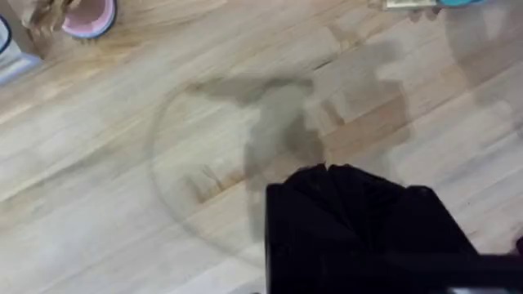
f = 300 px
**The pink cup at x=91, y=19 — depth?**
378 mm

